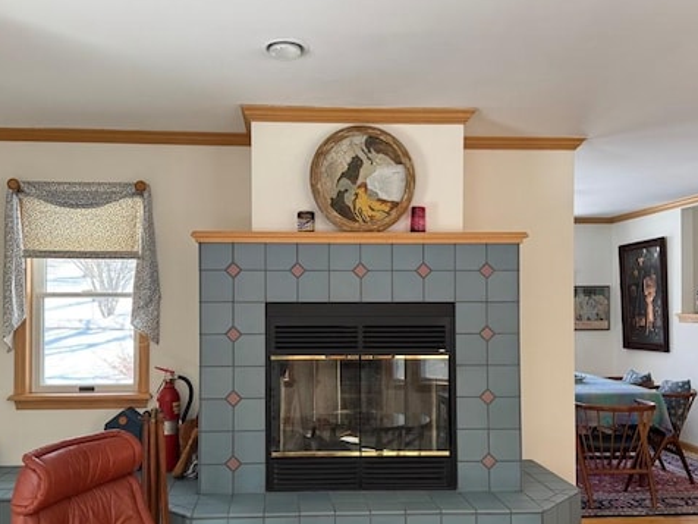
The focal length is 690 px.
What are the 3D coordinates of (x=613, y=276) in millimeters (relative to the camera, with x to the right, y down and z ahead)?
(3228, 187, 8639)

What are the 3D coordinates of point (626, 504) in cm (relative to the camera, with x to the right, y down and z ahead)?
(204, 178, 512)

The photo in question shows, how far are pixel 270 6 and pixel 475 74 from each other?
113cm

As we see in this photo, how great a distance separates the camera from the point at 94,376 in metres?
4.10

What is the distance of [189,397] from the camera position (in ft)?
13.4

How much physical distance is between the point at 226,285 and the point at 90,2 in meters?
1.56

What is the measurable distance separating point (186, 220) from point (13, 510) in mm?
2310

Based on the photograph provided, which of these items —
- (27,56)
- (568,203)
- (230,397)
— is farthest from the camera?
(568,203)

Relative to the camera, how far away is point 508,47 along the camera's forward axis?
2.86m

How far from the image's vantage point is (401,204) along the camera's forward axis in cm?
371

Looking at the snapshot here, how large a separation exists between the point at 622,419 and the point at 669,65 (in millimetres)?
3114

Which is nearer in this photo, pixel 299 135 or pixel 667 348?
pixel 299 135

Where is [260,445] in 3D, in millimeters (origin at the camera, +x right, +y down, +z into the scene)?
(-457, 943, 3503)

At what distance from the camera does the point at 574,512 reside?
358cm

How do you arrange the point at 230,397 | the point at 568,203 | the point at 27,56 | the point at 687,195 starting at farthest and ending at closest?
the point at 687,195
the point at 568,203
the point at 230,397
the point at 27,56

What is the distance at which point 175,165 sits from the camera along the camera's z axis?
418 centimetres

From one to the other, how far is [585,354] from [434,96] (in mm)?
6071

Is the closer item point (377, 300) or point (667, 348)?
point (377, 300)

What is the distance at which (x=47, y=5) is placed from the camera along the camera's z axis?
2384 mm

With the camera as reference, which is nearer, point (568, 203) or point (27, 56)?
point (27, 56)

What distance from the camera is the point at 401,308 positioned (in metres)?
3.65

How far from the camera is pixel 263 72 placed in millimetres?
3093

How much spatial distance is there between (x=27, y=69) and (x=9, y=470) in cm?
229
